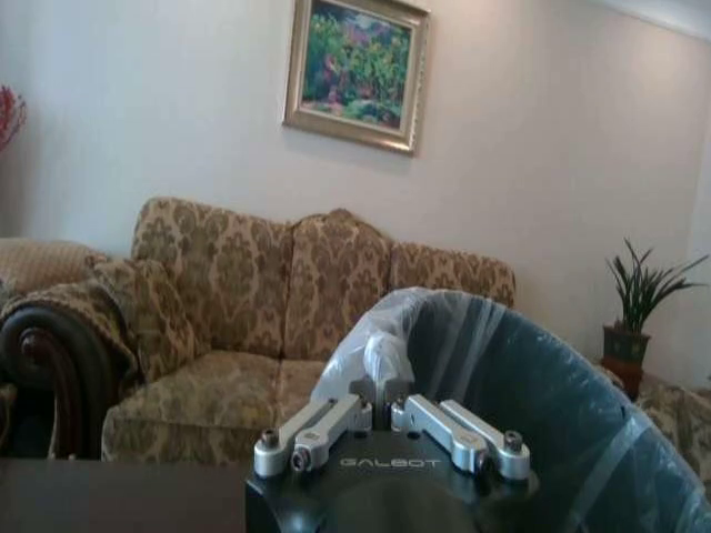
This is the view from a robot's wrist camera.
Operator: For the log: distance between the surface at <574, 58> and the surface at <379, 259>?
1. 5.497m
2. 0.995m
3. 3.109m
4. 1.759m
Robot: 4
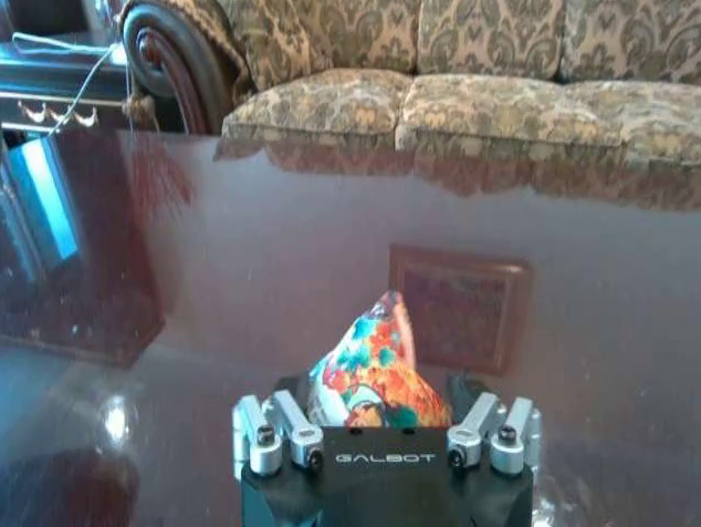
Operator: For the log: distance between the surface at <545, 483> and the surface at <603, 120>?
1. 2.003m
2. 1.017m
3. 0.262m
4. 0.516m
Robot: 2
